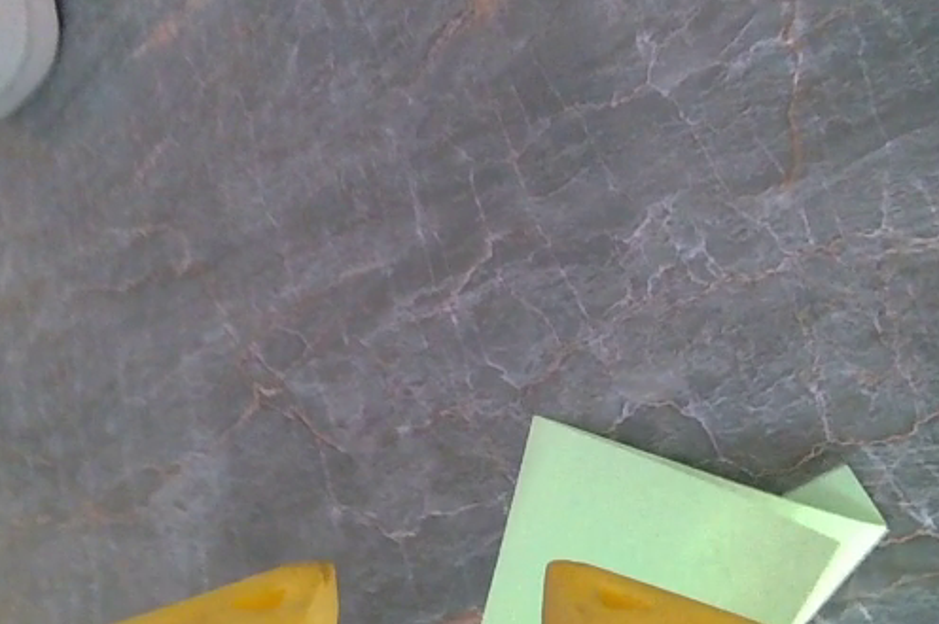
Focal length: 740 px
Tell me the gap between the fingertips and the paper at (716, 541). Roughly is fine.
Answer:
About 9 cm
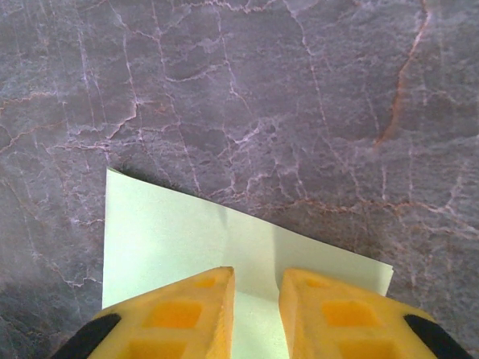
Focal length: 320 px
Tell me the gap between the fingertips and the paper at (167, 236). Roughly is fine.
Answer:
About 4 cm
